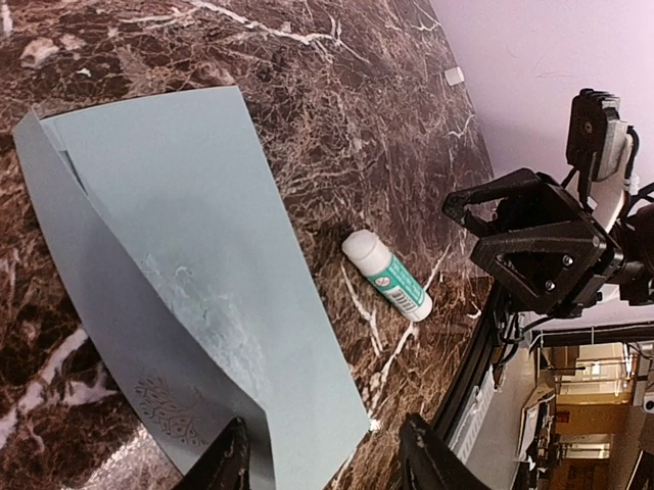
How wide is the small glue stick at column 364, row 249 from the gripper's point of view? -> Around 2.2 cm.
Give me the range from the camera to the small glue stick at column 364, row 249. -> Around 20.1 cm.
